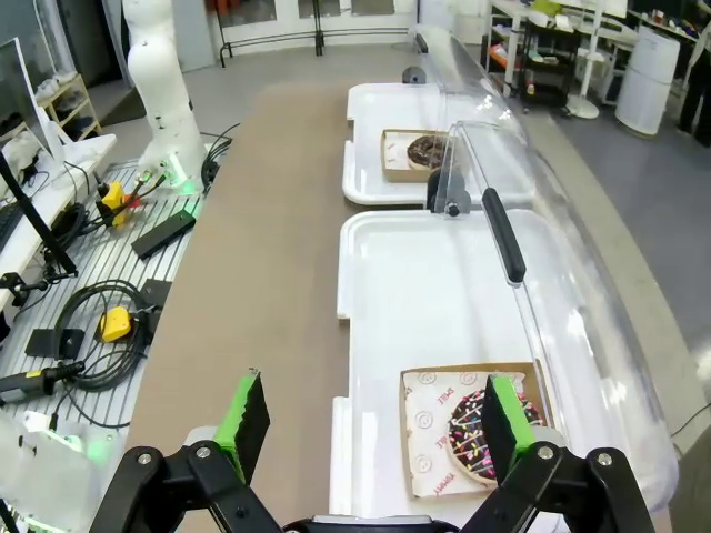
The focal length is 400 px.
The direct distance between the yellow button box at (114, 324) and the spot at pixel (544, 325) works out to 67 cm.
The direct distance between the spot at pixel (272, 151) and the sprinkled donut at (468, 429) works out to 61 cm.
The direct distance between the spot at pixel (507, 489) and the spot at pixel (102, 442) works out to 64 cm.
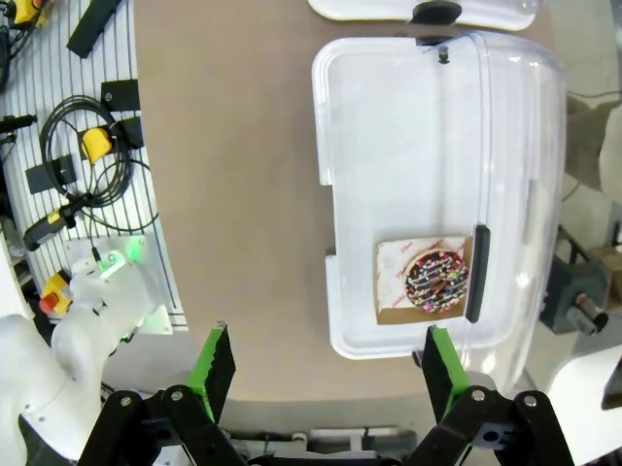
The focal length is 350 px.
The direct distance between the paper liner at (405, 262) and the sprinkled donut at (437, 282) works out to 5 cm.
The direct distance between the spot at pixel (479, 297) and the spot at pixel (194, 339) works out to 46 cm.
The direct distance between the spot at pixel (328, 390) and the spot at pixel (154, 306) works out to 41 cm.
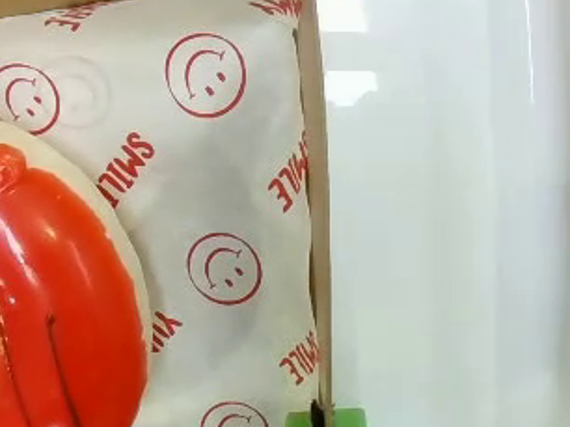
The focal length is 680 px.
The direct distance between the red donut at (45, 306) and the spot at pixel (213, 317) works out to 5 cm.
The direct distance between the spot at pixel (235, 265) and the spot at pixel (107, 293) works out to 4 cm.
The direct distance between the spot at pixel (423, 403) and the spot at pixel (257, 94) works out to 9 cm.
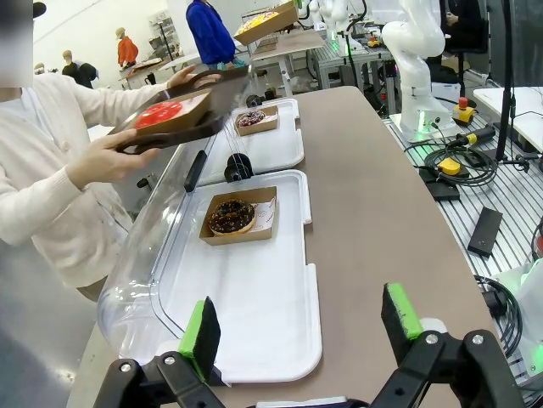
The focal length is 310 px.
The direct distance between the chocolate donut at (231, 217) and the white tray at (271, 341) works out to 27 cm.
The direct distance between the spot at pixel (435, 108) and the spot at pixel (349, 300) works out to 83 cm.
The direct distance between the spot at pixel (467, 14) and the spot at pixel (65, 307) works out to 424 cm.
